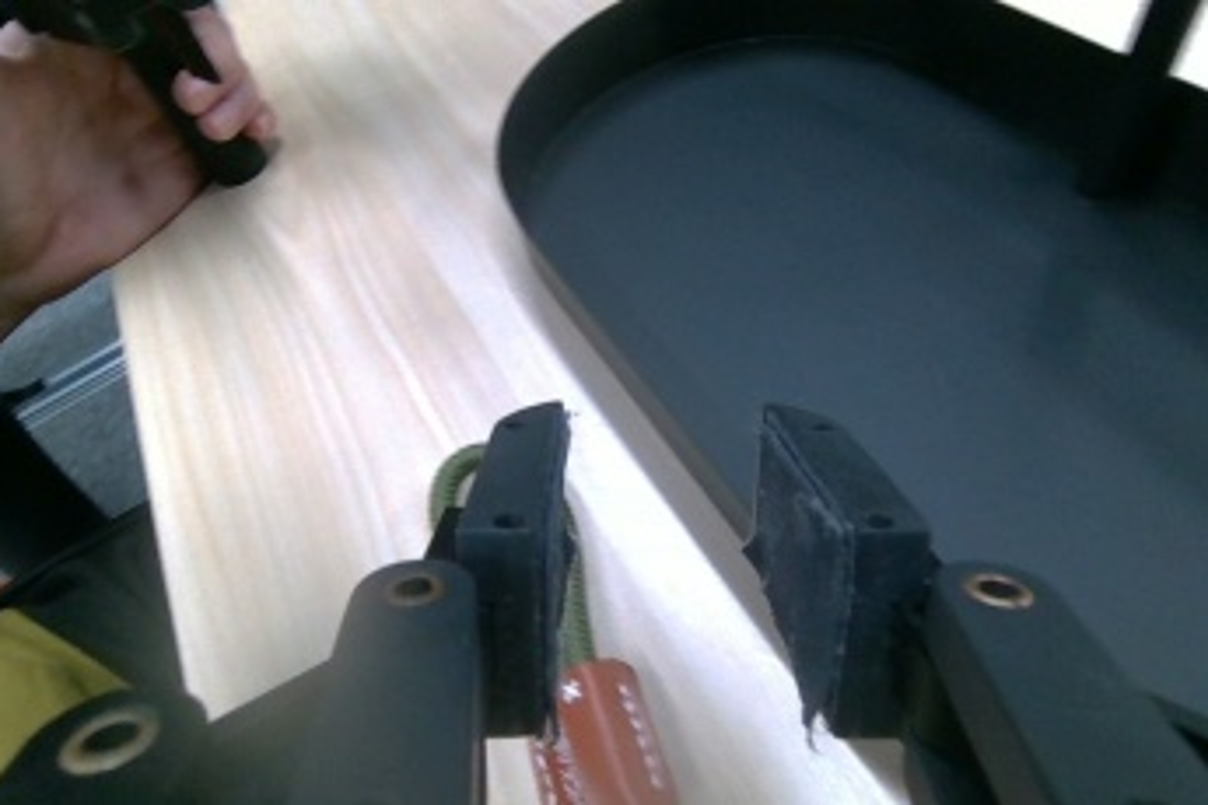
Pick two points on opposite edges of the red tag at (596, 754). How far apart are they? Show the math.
Real span: about 2.6 cm
Endpoints: (533, 768), (657, 741)
Apparent span = sqrt((657 - 533)^2 + (768 - 741)^2) = 127 px
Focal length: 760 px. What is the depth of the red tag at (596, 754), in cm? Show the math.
Depth = focal length * real span / apparent span = 760 * 2.6 / 127 = 15.6 cm
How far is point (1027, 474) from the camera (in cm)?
17.3
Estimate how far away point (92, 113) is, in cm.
26.6
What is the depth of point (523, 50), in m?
0.316
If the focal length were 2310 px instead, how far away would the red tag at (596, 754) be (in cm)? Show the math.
Depth = focal length * real span / apparent span = 2310 * 2.6 / 127 = 47.3 cm
